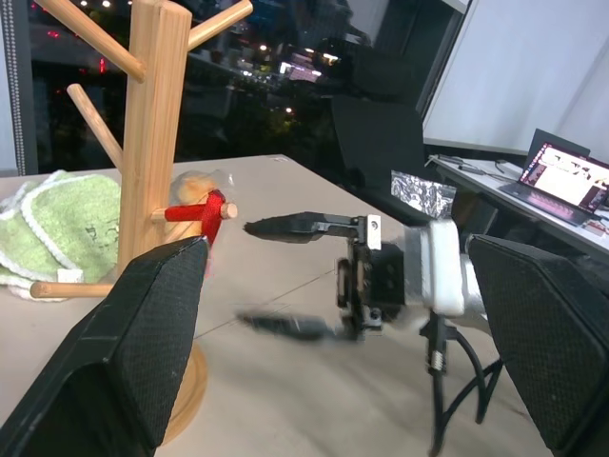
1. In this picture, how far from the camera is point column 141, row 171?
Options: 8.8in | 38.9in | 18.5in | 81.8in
8.8in
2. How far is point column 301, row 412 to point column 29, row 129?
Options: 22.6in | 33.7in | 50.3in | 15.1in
33.7in
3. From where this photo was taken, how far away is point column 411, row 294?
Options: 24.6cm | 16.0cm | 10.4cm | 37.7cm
24.6cm
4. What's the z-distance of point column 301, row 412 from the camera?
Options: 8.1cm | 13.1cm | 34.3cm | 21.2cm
34.3cm
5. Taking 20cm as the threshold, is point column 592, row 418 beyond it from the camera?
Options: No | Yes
No
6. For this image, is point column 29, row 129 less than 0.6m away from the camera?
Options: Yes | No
No
